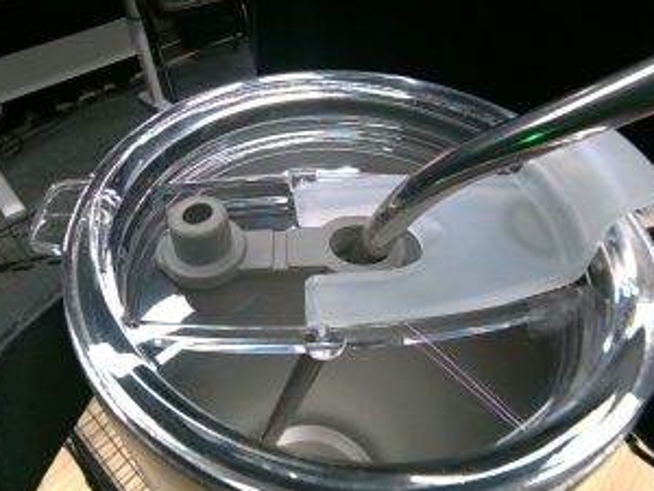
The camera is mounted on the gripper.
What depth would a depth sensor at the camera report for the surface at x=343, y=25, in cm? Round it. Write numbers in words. Seventy-nine centimetres.
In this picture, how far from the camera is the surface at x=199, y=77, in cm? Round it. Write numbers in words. Two hundred thirty-three centimetres.
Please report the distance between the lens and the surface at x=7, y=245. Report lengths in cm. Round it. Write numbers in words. One hundred forty-six centimetres.
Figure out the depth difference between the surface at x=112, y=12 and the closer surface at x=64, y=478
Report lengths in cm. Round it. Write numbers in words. One hundred forty-seven centimetres.
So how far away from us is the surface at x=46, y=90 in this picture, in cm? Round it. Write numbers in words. Two hundred four centimetres.
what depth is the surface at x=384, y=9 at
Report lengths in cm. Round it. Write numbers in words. Seventy-one centimetres.
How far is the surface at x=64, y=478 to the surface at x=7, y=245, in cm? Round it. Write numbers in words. One hundred forty-one centimetres.
